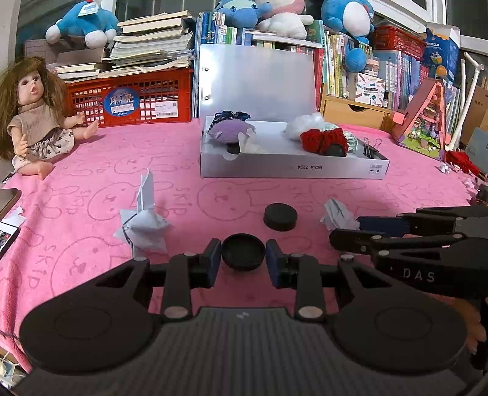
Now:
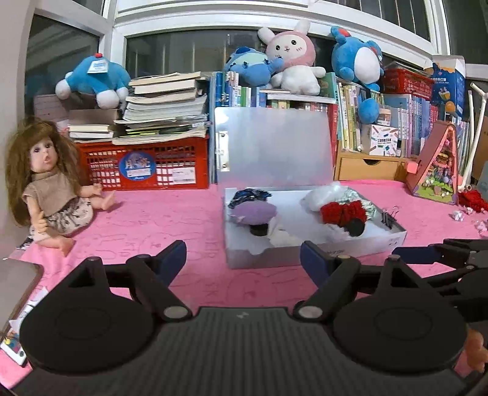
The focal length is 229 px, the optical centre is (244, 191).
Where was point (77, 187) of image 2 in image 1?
[60, 119]
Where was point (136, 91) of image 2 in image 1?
[124, 31]
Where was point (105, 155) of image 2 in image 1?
[91, 94]
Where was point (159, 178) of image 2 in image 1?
[142, 113]
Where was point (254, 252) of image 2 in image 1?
[228, 158]
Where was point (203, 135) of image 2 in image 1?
[186, 65]
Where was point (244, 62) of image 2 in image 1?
[232, 6]
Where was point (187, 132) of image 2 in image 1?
[171, 63]
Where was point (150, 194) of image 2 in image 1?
[133, 128]
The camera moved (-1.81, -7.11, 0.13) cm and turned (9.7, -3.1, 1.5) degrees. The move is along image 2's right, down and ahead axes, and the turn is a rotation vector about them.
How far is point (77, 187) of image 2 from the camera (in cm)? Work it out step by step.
Same point in image 1: (60, 119)
Lens distortion: too large to triangulate
Estimated depth ≈ 37.3 cm
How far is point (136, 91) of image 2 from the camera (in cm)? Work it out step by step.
Same point in image 1: (124, 31)
Lens distortion: too large to triangulate
Estimated depth ≈ 48.1 cm
